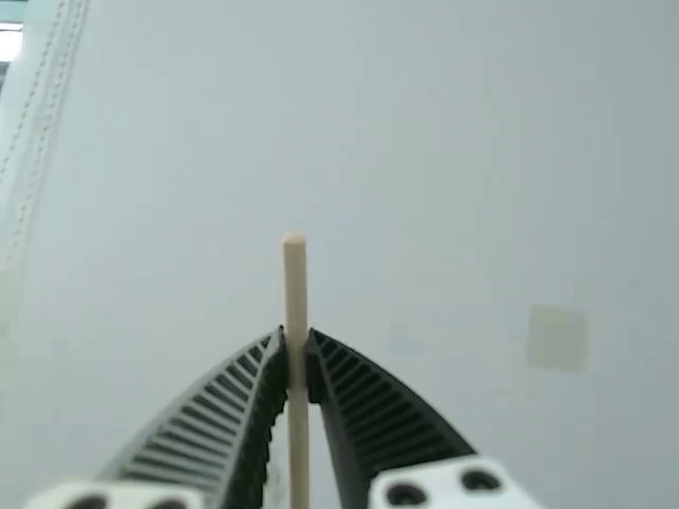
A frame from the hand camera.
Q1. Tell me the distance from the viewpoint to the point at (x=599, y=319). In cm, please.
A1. The point at (x=599, y=319) sits about 44.5 centimeters away.

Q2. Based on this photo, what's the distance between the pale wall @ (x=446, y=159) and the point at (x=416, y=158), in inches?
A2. Approximately 1.1 inches.

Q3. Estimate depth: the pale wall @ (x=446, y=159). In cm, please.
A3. Roughly 45.2 centimeters.

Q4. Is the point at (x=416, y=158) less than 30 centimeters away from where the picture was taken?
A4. No

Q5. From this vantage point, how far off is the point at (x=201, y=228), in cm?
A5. Depth: 43.4 centimeters.

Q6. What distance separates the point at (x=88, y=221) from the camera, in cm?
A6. 43.0 centimeters.

